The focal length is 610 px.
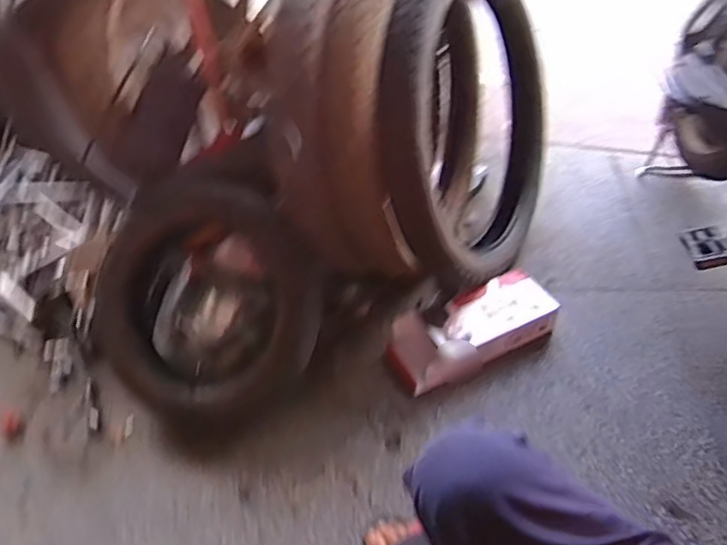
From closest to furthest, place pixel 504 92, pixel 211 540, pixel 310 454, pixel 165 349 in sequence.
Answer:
pixel 211 540
pixel 310 454
pixel 165 349
pixel 504 92

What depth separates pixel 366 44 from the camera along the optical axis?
2.789 feet

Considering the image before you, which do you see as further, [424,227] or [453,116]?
[453,116]

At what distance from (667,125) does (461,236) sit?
59.1 centimetres

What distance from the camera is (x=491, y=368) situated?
108.5cm

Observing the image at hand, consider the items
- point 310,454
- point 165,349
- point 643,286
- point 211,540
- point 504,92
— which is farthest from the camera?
point 504,92

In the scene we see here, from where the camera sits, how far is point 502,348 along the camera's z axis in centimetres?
109.3

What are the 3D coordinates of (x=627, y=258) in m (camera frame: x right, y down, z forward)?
(0.550, -0.030, 1.275)

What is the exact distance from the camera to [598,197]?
4.635 ft

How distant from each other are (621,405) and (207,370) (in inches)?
27.87

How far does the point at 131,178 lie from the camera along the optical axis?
0.996 metres

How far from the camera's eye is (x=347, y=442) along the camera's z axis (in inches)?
37.77

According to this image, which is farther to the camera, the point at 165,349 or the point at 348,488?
the point at 165,349

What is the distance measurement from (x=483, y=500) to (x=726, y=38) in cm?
114.5

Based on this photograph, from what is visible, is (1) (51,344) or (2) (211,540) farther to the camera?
(1) (51,344)

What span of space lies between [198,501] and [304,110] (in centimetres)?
59.0

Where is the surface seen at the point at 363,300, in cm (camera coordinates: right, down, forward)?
(-0.1, 5.7, 125.2)

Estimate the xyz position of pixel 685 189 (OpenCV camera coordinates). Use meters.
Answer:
(0.760, -0.195, 1.442)

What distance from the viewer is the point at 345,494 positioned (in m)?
0.916

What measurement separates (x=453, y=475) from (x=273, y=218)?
1.950 ft

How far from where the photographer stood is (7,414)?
1.011 metres

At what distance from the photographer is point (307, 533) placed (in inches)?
34.46

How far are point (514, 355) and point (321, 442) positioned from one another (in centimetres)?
38.6
